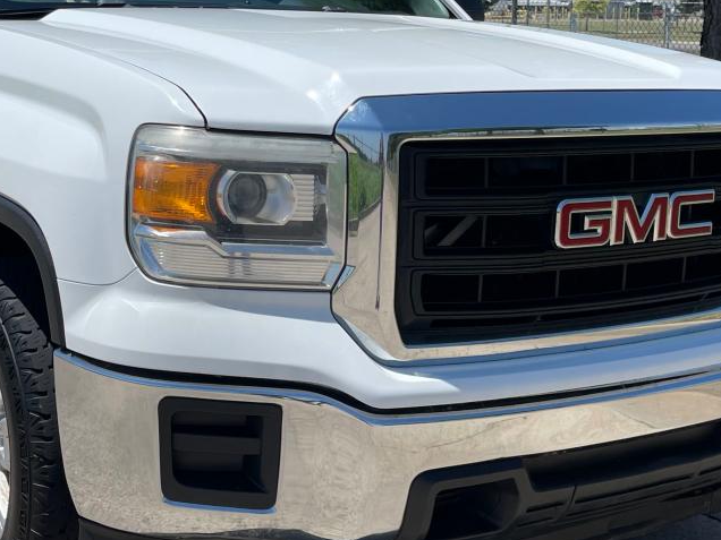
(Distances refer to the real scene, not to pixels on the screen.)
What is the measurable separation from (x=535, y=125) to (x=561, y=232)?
23cm

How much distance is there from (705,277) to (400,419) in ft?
3.13

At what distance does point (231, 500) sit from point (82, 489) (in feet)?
1.06

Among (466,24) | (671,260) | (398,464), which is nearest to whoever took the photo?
(398,464)

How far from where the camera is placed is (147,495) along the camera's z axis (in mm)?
2524

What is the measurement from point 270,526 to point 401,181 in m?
0.70

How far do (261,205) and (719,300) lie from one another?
119cm

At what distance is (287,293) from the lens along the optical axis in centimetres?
250

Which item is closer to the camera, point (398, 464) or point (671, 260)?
point (398, 464)

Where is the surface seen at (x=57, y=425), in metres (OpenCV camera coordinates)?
(-0.61, 0.31, 2.66)

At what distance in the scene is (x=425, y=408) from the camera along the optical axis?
2.49 m

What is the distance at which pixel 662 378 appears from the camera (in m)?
2.83

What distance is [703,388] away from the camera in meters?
2.89

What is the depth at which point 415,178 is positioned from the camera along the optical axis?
2.53 m

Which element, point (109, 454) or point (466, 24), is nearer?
point (109, 454)

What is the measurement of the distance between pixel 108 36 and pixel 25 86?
0.84 feet

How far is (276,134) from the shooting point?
2.49 m

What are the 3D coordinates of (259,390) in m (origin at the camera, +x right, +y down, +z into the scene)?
(-0.19, 0.22, 2.46)

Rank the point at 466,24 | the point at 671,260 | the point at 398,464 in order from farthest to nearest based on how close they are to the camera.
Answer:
the point at 466,24 > the point at 671,260 > the point at 398,464

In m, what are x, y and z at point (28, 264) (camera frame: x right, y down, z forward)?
(-0.76, -0.01, 2.97)

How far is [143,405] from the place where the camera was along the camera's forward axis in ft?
8.13

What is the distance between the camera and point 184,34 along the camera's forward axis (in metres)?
3.00
